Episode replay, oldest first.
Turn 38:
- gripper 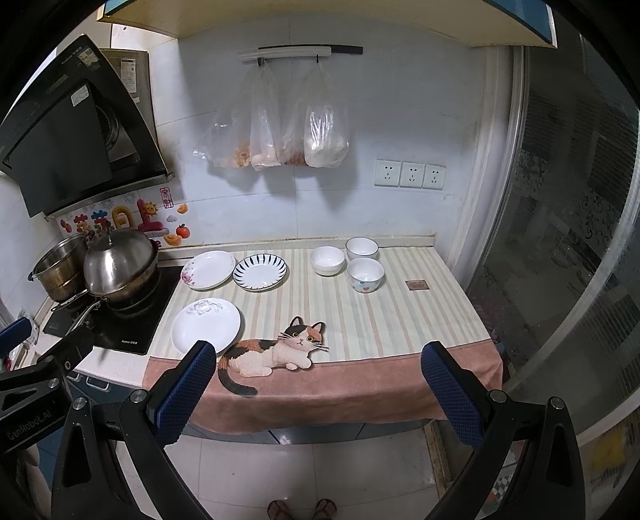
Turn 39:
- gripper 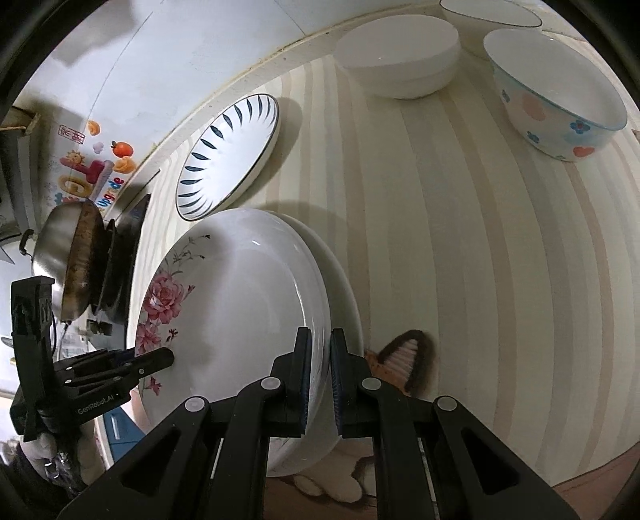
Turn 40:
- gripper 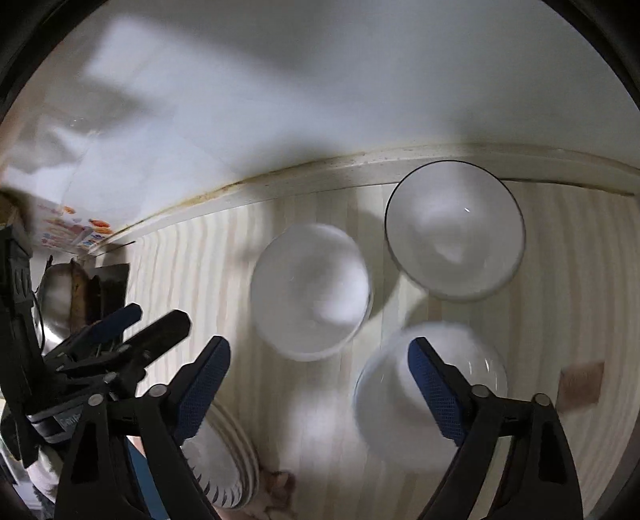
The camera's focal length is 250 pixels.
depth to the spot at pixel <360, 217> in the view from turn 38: 0.89 meters
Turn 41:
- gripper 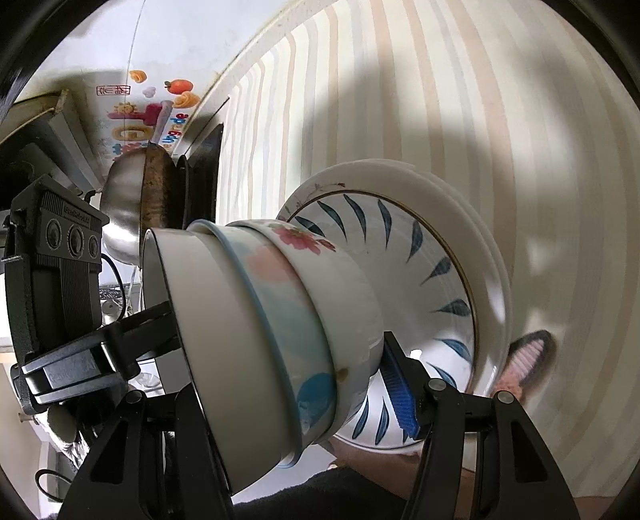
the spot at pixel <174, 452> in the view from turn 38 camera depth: 0.89 meters
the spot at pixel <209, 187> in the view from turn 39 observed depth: 0.29 meters
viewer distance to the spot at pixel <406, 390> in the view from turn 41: 0.08 meters
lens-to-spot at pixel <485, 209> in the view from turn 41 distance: 0.12 meters
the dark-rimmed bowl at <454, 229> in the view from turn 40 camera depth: 0.22 meters
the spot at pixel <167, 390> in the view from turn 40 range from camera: 0.07 meters
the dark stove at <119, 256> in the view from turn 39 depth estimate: 0.42 meters
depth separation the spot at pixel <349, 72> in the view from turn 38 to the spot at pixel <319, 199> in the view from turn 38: 0.28 meters
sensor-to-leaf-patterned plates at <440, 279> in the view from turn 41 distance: 0.12 meters
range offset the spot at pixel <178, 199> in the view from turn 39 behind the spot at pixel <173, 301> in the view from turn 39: 0.08 meters
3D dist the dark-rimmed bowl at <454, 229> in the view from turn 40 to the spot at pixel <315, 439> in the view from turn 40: 0.28 meters
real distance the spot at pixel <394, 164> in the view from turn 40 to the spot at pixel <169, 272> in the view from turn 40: 0.41 meters
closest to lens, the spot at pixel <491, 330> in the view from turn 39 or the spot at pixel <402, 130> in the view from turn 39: the spot at pixel <491, 330> in the view from turn 39
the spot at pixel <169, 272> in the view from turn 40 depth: 0.40 meters
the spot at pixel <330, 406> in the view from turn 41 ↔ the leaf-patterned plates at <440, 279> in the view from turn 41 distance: 0.09 meters
